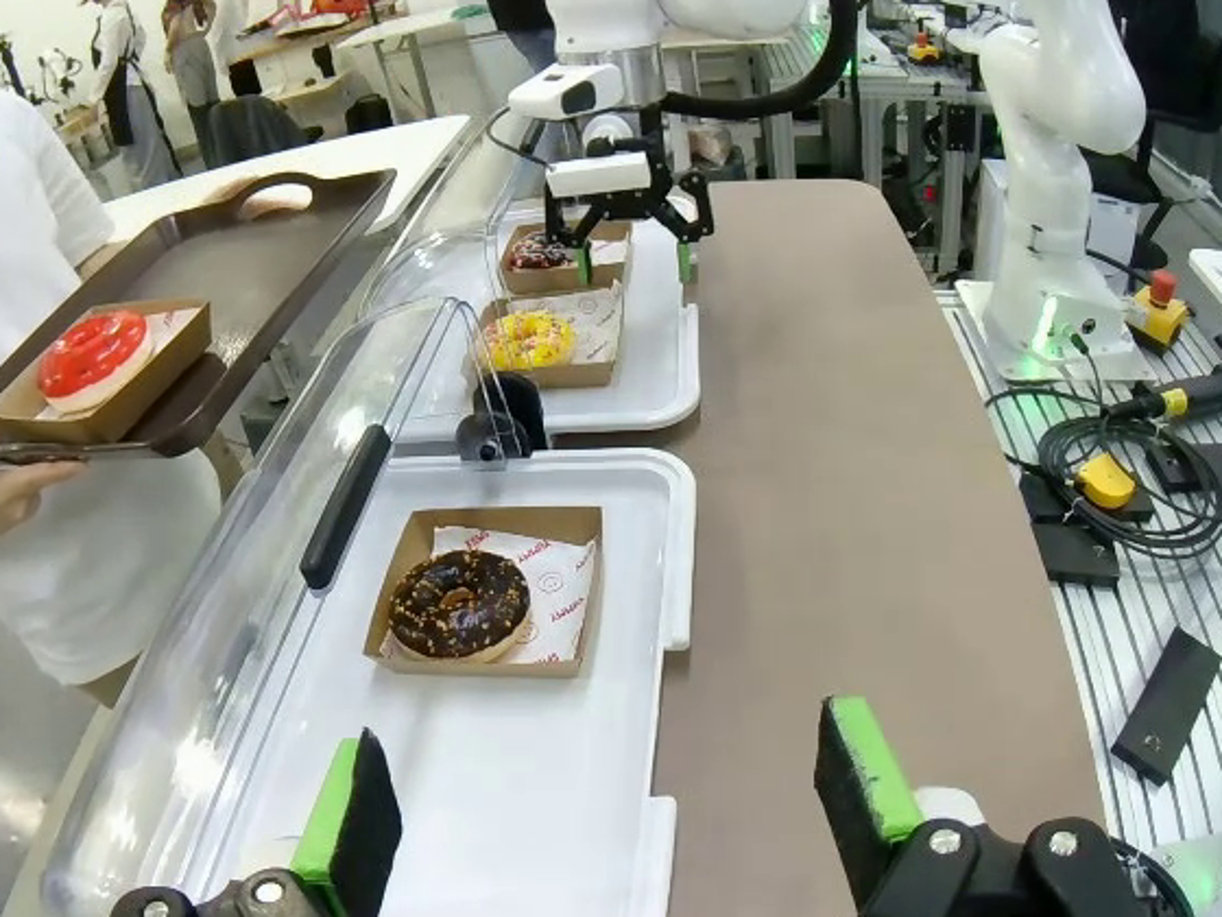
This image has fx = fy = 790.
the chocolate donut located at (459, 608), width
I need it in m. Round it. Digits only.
0.09

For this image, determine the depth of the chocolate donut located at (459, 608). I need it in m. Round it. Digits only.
0.51

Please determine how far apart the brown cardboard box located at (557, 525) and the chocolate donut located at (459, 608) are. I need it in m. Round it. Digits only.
0.10

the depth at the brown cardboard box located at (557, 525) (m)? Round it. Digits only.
0.56

